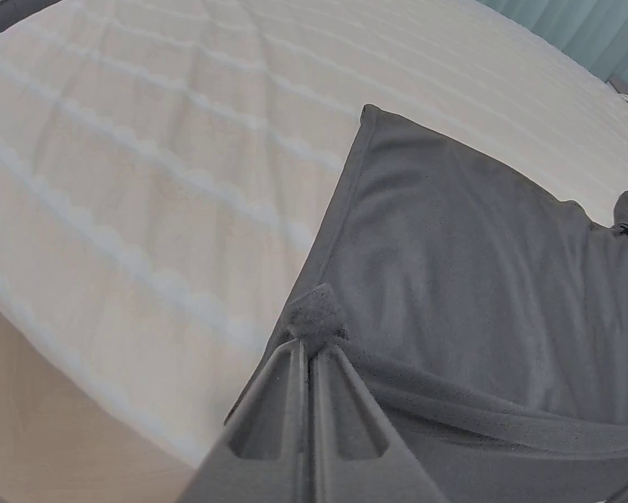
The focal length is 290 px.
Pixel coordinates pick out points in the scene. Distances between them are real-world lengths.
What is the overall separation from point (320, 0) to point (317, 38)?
177 millimetres

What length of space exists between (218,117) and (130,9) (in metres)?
0.308

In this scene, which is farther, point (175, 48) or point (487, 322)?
point (175, 48)

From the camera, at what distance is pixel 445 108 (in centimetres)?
31.7

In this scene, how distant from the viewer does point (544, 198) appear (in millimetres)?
274

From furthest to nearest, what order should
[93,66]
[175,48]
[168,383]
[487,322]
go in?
[175,48] → [93,66] → [487,322] → [168,383]

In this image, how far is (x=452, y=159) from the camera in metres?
0.263

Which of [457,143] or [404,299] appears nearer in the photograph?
[404,299]

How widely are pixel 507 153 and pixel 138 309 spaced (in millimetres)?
408

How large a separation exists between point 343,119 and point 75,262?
0.259m

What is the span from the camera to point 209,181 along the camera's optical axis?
0.204m

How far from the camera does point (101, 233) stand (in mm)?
169

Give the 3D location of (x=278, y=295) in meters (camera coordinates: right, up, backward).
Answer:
(-0.023, -0.028, -0.183)

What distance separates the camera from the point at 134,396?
5.77 inches

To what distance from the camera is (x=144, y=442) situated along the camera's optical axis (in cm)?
14.0

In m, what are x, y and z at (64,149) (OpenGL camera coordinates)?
(-0.210, 0.077, -0.183)

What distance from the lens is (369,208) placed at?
0.220 meters

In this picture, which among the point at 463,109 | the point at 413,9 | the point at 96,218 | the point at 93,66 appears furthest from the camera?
the point at 413,9

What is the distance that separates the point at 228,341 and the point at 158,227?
8.9 centimetres

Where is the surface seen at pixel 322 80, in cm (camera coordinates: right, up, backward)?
(1.0, 18.9, -28.6)

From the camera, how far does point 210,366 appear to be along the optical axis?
15.9 cm

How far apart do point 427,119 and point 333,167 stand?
154mm

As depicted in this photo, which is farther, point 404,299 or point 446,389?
point 404,299
